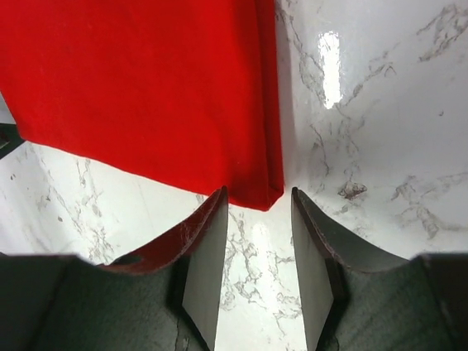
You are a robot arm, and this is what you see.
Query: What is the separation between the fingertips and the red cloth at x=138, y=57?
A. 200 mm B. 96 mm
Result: B. 96 mm
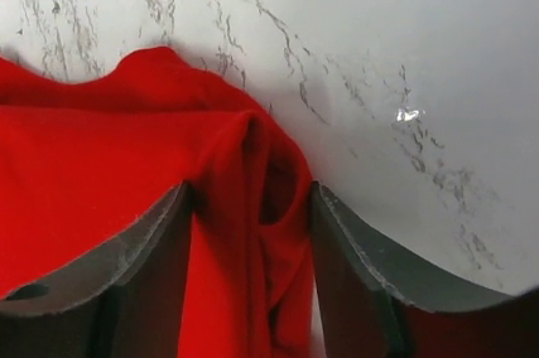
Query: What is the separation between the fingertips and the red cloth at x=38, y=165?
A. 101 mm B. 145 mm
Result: A. 101 mm
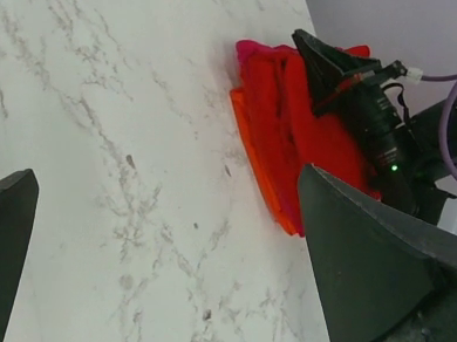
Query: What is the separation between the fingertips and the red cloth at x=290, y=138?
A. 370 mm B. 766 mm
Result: A. 370 mm
